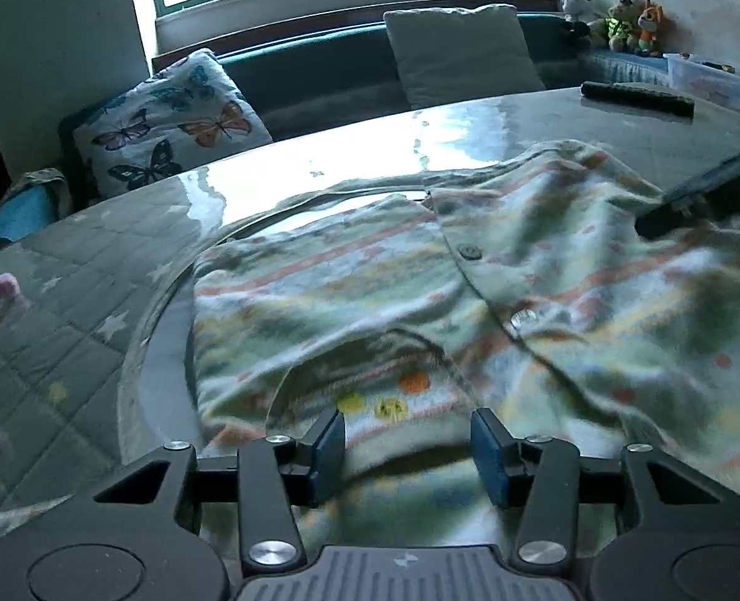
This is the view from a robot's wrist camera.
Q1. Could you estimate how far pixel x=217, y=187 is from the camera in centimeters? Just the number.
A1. 43.7

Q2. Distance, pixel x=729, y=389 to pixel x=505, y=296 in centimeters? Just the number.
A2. 12.0

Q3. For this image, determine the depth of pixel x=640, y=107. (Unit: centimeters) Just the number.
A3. 50.5

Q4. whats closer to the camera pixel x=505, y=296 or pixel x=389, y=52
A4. pixel x=505, y=296

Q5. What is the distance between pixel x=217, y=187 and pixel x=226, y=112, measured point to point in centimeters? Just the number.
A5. 120.8

